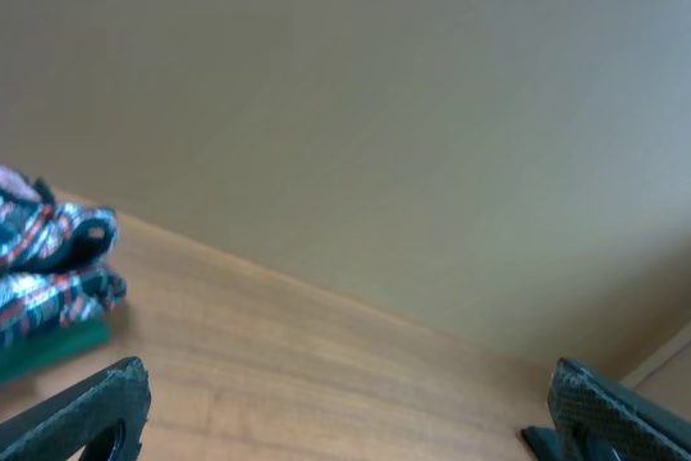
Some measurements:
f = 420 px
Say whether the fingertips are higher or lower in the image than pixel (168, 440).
In the image, the fingertips appear higher than pixel (168, 440).
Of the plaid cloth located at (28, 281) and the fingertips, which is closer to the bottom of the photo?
The fingertips are nearer the bottom of the photo than the plaid cloth located at (28, 281).
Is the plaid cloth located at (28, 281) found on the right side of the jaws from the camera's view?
no
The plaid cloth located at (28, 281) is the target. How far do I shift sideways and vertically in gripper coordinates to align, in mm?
It's 261 millimetres to the left and 110 millimetres down.
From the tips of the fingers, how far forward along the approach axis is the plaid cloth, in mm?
The plaid cloth is 209 millimetres ahead.
